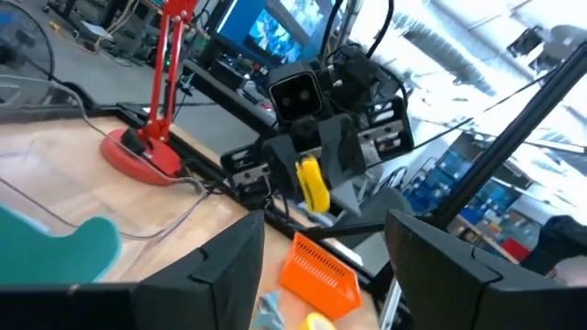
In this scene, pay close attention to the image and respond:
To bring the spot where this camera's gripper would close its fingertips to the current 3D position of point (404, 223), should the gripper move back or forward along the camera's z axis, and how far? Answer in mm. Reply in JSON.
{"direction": "back", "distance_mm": 18}

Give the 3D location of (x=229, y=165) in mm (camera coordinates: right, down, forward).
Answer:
(-67, -3, 303)

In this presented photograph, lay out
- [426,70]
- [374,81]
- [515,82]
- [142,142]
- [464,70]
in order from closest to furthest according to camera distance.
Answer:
[374,81] → [142,142] → [515,82] → [464,70] → [426,70]

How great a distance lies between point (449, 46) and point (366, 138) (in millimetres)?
4179

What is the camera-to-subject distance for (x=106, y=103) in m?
0.628

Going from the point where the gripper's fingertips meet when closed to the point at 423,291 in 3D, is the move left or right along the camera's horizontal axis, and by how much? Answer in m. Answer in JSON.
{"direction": "right", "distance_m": 0.025}

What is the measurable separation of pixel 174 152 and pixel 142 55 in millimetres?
4228

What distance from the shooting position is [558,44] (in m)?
2.144

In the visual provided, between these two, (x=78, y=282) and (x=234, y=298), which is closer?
(x=234, y=298)

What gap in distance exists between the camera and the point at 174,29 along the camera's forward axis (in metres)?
0.524

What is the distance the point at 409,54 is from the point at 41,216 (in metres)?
4.680

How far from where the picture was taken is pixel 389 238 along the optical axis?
0.102 metres

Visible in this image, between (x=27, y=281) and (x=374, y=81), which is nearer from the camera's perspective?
(x=27, y=281)

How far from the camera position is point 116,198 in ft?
1.440

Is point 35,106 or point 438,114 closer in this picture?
point 35,106

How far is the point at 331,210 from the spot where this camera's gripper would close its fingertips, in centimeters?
91.5

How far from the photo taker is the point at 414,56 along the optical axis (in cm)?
423.0

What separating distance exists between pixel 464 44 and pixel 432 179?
6.523 ft

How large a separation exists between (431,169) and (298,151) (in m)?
4.928

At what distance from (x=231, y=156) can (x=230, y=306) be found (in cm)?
24.2

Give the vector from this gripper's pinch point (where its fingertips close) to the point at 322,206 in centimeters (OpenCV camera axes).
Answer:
(0.9, 0.8, 10.0)

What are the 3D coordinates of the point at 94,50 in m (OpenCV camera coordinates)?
(-2.389, -1.399, 3.496)

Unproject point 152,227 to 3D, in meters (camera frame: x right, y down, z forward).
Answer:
(-0.211, 0.088, 0.436)

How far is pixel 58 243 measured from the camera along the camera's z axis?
23.6 cm

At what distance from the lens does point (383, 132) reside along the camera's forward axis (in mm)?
276

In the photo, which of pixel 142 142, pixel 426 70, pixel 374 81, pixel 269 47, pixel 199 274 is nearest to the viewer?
pixel 199 274

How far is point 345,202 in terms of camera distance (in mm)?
1012
